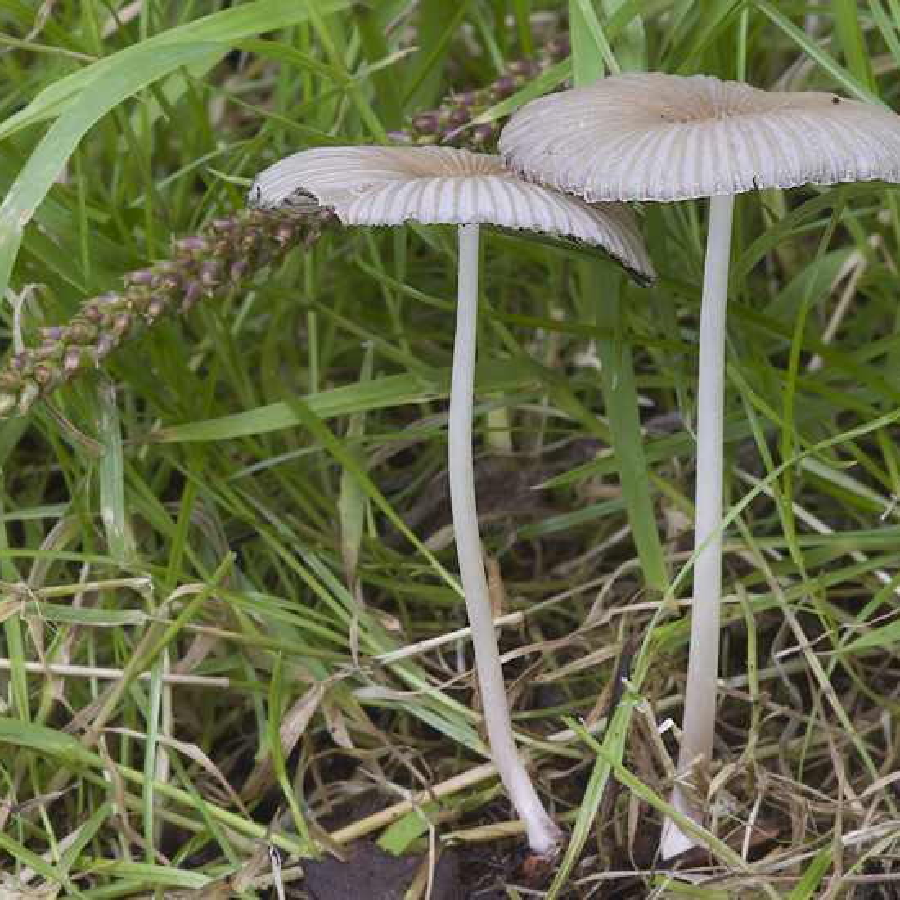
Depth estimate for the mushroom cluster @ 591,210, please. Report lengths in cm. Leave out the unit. 17.3
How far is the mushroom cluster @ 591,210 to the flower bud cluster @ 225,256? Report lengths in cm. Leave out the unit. 4.3
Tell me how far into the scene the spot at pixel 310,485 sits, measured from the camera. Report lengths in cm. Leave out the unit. 22.4
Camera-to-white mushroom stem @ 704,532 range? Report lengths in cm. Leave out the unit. 18.2
